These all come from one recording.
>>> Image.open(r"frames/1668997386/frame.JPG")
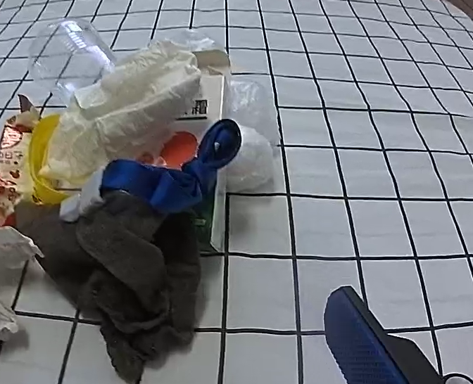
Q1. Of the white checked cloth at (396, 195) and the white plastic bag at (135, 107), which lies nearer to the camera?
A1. the white plastic bag

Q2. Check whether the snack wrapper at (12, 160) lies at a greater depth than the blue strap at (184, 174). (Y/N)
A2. Y

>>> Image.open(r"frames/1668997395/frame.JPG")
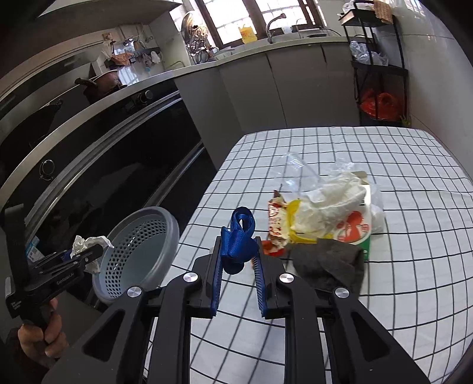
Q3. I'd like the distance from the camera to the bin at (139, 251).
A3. 47.5 cm

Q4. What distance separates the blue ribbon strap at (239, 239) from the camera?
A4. 10.6 cm

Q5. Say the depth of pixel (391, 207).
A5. 22.4 cm

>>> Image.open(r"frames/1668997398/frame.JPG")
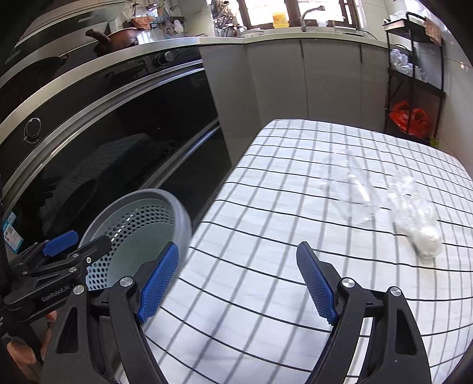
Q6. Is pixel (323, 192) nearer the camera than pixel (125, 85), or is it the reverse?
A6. pixel (323, 192)

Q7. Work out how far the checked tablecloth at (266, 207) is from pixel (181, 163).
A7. 47.2 cm

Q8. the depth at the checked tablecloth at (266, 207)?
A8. 27.4 cm

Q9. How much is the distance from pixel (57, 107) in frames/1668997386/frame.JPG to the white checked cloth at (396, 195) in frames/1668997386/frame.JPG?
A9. 27.5 cm

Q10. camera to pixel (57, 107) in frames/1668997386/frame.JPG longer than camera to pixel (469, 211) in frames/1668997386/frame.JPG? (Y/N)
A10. Y

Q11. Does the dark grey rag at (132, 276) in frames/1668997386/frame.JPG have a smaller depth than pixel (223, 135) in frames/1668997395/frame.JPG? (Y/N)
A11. Y

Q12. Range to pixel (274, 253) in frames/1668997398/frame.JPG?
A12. 21.8 cm

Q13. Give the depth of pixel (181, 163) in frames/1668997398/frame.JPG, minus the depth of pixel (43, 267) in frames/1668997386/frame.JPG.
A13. 43.3 cm

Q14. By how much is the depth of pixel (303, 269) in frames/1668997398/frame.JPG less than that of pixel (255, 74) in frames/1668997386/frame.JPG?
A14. 27.3 cm

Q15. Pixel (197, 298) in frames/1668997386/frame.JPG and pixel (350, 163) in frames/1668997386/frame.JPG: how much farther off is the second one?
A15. 7.8 cm

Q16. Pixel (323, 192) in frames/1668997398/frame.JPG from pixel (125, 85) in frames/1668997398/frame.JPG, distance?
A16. 54.7 cm

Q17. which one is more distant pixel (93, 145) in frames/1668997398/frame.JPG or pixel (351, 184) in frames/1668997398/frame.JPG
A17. pixel (93, 145) in frames/1668997398/frame.JPG

